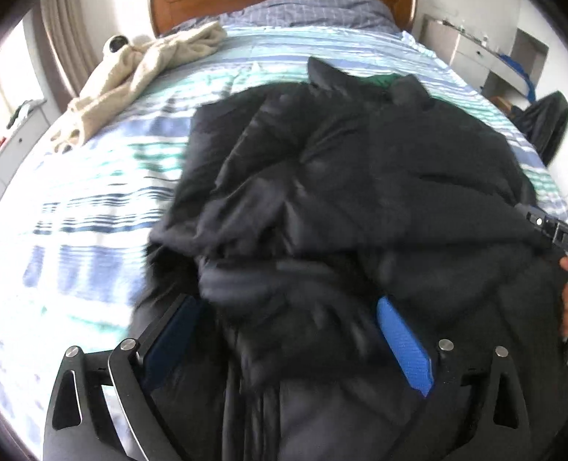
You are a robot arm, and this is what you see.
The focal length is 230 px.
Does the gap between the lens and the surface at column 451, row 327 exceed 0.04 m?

Yes

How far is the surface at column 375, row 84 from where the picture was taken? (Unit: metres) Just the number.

0.262

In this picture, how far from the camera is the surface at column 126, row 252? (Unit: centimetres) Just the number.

15.5

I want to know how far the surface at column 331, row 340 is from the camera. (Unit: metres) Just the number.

0.100

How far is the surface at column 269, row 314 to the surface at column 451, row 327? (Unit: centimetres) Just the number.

10.8

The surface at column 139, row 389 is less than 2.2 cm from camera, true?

No

